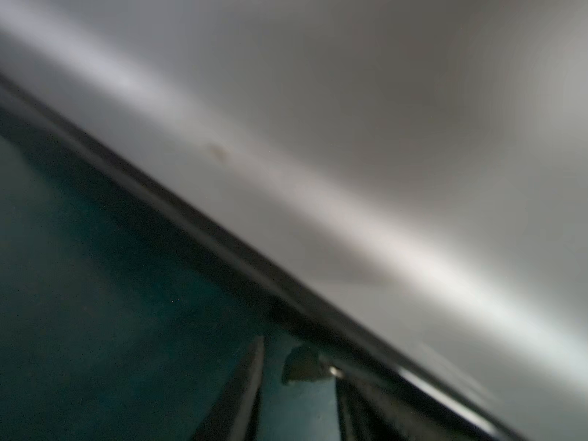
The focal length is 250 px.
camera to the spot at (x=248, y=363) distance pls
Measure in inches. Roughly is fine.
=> approximately 3 in
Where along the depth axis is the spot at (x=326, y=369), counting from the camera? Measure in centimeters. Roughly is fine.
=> approximately 13 cm
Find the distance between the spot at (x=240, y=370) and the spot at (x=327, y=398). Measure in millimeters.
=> approximately 75 mm
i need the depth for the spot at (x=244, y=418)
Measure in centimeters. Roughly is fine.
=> approximately 6 cm
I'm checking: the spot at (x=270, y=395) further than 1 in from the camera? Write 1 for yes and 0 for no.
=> 1
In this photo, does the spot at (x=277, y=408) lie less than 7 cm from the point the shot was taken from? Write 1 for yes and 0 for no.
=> 0
